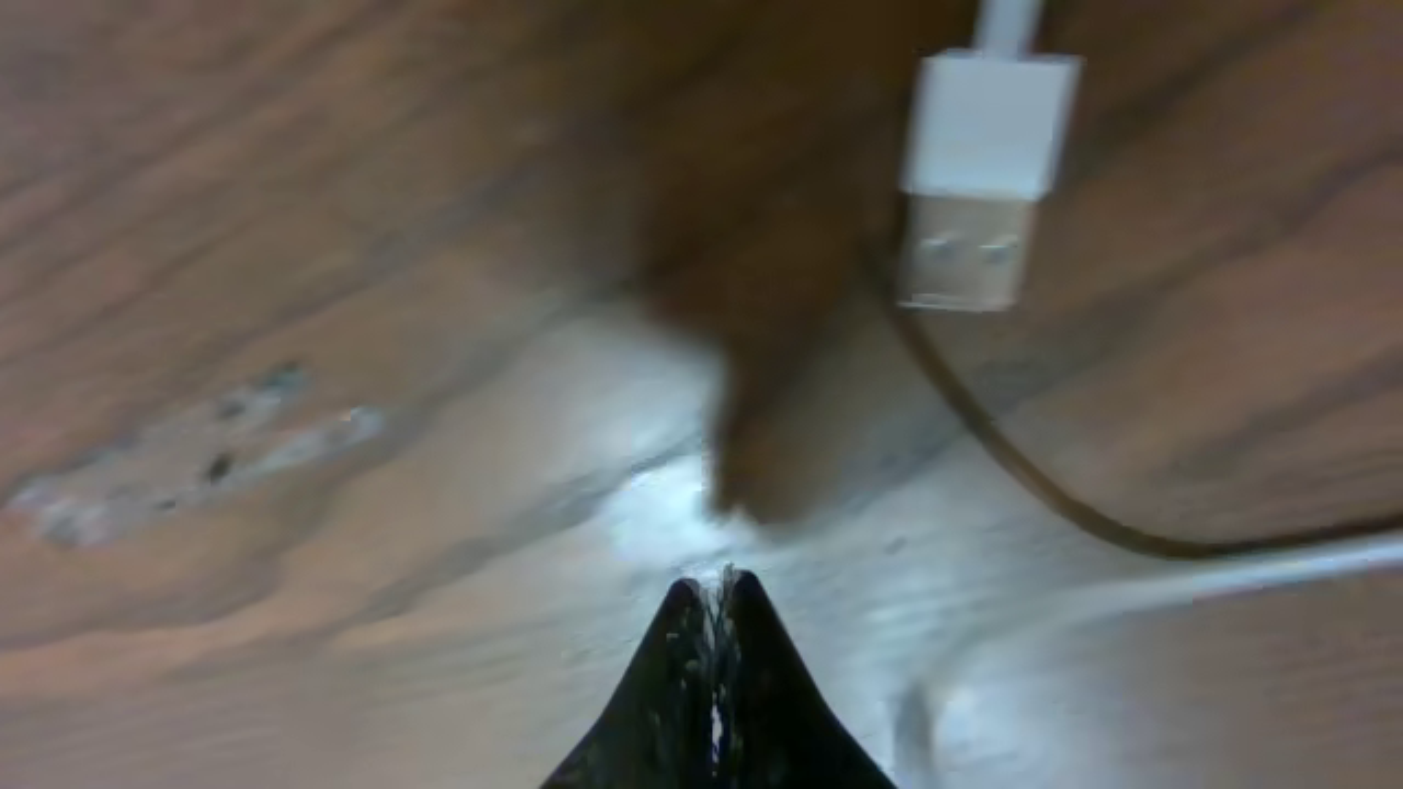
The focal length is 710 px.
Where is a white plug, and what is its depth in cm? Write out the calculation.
Location: (991, 110)
Edge pixels: (909, 138), (1053, 171)
Span in pixels = √((1053 - 909)² + (171 - 138)²) = 148 px
True span ≈ 1.7 cm
Depth = focal length × true span / span in pixels = 710 × 1.7 / 148 = 8.2 cm
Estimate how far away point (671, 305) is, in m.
0.097
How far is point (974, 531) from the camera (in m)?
0.106
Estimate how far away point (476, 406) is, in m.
0.109
